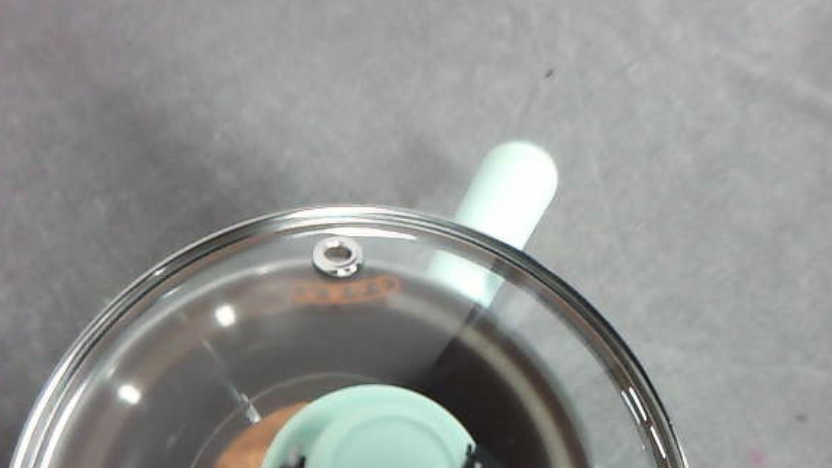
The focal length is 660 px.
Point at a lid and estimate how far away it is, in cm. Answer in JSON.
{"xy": [293, 307], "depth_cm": 18.0}
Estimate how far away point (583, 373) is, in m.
0.175
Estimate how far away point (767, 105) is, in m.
0.429
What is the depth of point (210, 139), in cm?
38.6
